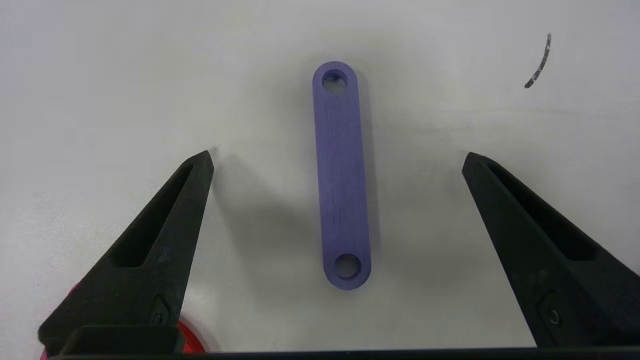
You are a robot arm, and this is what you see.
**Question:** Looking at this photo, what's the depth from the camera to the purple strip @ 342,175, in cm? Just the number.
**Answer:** 12.4

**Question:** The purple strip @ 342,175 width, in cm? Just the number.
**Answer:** 1.8

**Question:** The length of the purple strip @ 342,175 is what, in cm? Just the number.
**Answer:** 8.9

